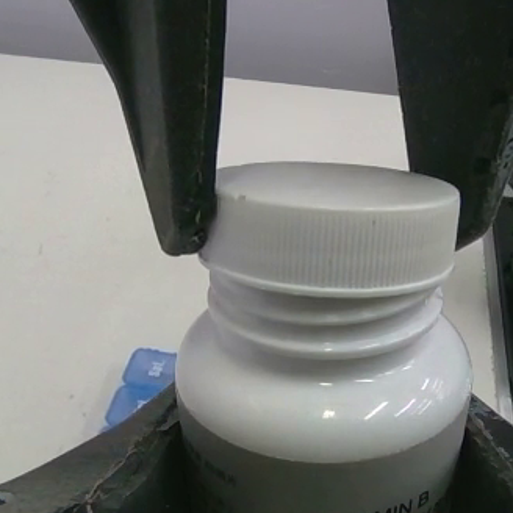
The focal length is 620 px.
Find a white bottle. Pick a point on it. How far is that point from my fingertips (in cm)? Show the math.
Where the fingertips would meet: at (323, 388), depth: about 14.9 cm
White bottle: at (324, 369), depth: about 8.6 cm
Ahead = object depth - fingertip depth = 8.6 - 14.9 = -6.3 cm
Right of the fingertips: about 0.0 cm
Down from the fingertips: about -1.0 cm
Distance = sqrt(ahead^2 + right^2 + down^2) = sqrt((-6.3)^2 + 0.0^2 + (-1.0)^2) = 6.4 cm
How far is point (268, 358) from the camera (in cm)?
8.6
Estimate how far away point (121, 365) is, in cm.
40.5
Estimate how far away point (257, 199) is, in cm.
8.0
